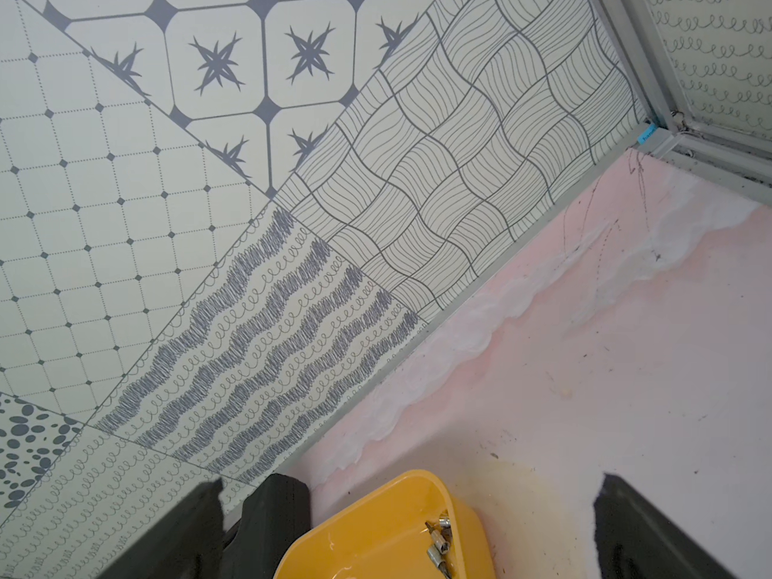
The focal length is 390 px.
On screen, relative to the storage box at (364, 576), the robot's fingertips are higher.
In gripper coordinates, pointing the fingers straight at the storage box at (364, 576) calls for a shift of 43 millimetres to the left and 353 millimetres down.
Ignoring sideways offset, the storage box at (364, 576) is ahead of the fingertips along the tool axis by 170 millimetres.
